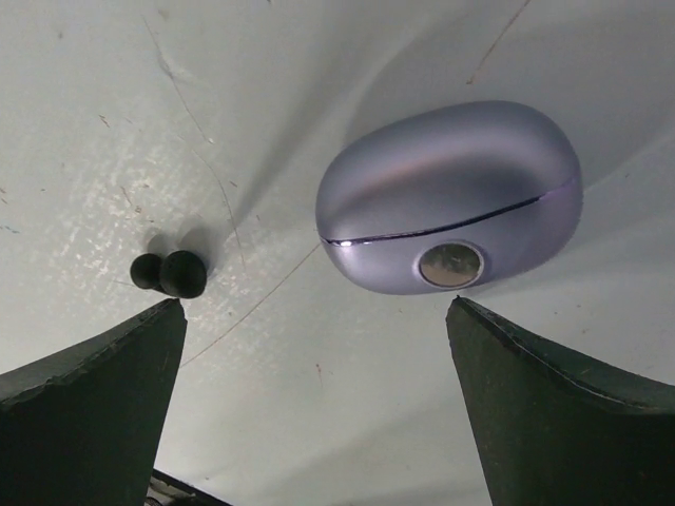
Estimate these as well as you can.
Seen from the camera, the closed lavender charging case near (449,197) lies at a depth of 4 in.
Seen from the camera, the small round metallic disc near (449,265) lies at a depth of 4 in.
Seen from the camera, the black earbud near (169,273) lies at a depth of 6 in.
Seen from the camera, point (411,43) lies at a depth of 4 in.
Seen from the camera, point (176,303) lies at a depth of 6 in.
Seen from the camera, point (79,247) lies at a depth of 6 in.
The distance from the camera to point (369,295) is 6 in.
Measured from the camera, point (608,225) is 5 in away.
